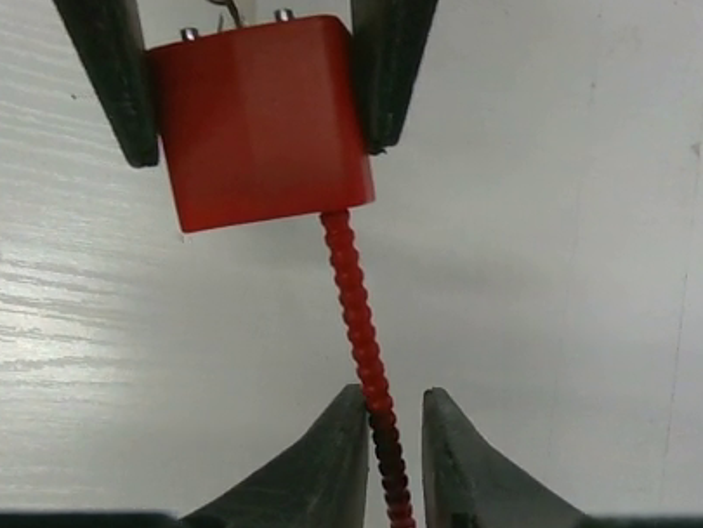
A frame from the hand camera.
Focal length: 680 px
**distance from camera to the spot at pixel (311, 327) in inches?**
7.8 inches

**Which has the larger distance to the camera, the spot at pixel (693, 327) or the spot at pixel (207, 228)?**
the spot at pixel (693, 327)

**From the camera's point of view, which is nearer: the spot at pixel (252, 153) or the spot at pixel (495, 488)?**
the spot at pixel (495, 488)

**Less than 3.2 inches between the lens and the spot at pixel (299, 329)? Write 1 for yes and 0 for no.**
0

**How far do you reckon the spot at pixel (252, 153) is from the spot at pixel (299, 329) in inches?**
3.7 inches

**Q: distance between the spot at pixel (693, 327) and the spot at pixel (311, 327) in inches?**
5.4 inches

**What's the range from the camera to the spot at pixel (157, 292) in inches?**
7.4 inches

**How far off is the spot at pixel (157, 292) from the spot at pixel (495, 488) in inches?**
5.0 inches

